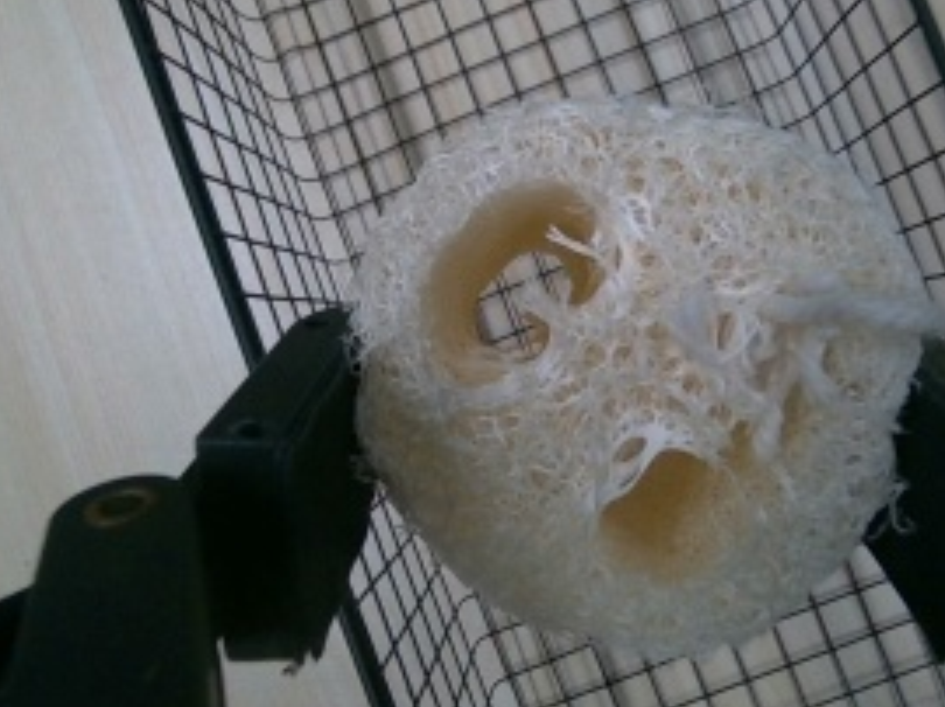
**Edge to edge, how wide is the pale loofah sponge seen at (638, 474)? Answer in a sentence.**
A grasp on the pale loofah sponge seen at (638, 474) requires a jaw opening of about 6.0 cm.

